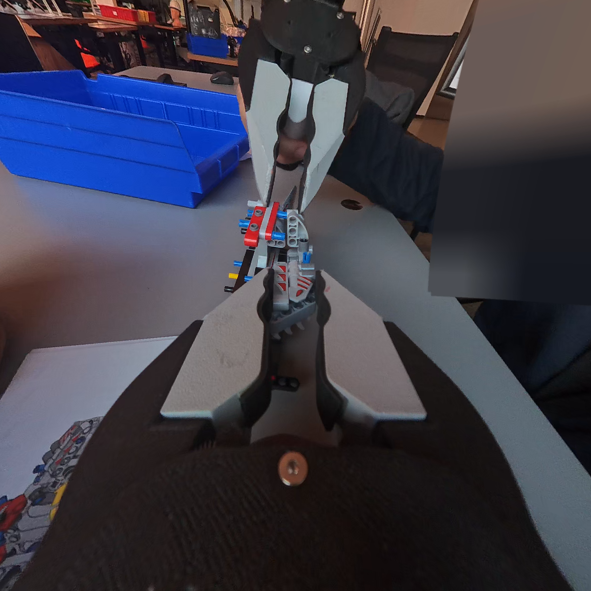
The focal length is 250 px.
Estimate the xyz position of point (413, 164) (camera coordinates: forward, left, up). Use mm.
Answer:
(337, -160, 178)

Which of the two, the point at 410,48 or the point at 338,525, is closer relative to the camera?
the point at 338,525

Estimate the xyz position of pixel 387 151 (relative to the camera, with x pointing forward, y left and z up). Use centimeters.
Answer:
(32.4, -12.0, 18.8)

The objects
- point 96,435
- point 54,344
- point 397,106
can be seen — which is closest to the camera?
point 96,435

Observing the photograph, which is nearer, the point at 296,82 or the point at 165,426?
the point at 165,426

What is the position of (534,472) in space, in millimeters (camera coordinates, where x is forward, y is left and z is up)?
(161, -155, -115)

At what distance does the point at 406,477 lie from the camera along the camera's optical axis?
49 millimetres

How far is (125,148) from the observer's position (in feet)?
0.95

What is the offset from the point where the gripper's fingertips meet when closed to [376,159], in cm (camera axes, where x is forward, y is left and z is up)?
(17.6, -10.7, 16.5)

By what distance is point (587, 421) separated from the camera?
195 mm

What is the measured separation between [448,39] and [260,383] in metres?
1.21

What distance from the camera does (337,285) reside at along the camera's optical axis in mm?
116

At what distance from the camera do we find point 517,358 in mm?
251

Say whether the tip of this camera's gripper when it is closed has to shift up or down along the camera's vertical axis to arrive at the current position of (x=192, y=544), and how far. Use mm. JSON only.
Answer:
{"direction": "down", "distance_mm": 56}

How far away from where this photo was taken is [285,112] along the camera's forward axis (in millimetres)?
176

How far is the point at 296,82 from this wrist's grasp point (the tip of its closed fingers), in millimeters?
157

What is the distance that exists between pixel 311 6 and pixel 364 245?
22.0 centimetres

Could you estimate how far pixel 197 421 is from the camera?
0.205 feet

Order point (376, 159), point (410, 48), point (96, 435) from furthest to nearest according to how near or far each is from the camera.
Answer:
point (410, 48) > point (376, 159) > point (96, 435)

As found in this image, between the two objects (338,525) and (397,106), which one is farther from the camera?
(397,106)

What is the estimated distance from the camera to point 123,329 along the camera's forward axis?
0.20 metres

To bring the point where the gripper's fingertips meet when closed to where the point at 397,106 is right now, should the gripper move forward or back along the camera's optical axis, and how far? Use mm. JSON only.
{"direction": "forward", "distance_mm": 637}

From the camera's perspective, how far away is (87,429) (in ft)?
0.49

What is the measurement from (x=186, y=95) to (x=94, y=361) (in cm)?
44.9

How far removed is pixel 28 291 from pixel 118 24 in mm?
4946

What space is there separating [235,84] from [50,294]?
4.252ft

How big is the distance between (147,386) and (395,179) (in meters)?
0.38
